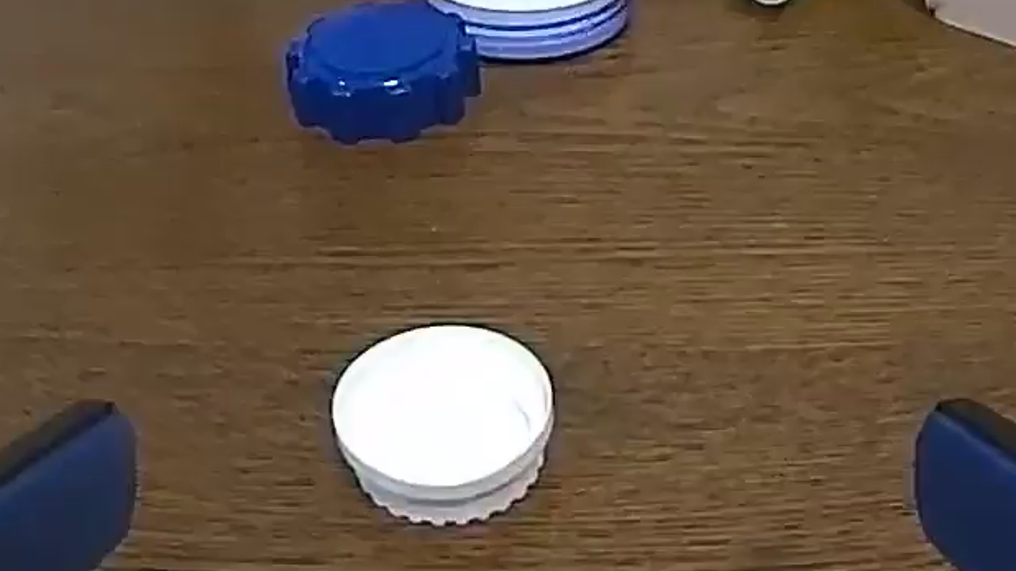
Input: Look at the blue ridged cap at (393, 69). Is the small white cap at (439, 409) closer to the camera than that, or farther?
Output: Closer
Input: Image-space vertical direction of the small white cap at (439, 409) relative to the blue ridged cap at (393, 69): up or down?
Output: Down
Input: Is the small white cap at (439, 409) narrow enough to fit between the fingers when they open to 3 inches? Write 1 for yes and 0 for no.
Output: 1
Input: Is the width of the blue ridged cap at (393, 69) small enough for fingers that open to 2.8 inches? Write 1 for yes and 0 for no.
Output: 1
